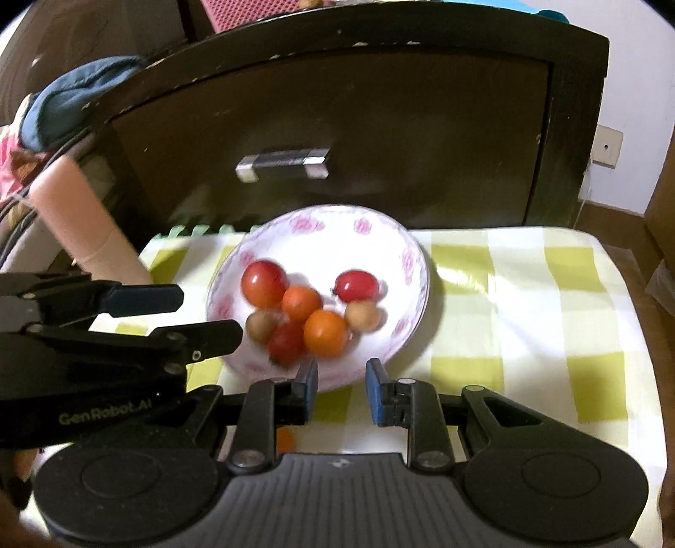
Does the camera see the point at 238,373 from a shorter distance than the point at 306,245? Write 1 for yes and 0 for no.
1
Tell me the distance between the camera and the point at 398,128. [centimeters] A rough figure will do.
23cm.
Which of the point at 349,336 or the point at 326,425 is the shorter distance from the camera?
The point at 326,425.
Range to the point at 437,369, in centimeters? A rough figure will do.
22cm.
